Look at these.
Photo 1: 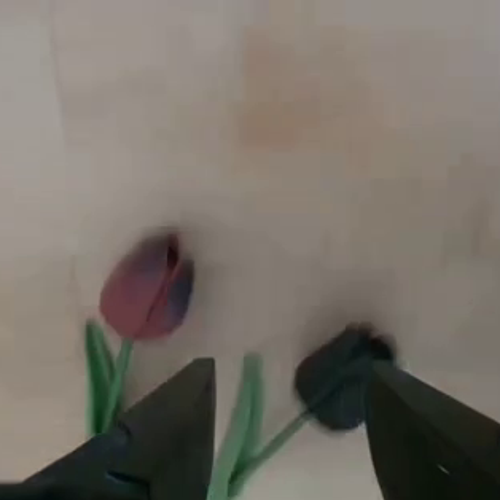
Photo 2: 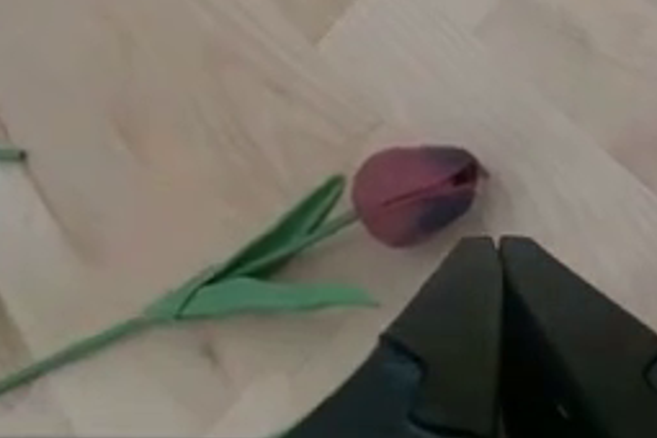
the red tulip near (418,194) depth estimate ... 27.4 cm
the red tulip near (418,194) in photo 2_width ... 4.4 cm
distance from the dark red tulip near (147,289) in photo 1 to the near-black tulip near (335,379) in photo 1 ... 8.3 cm
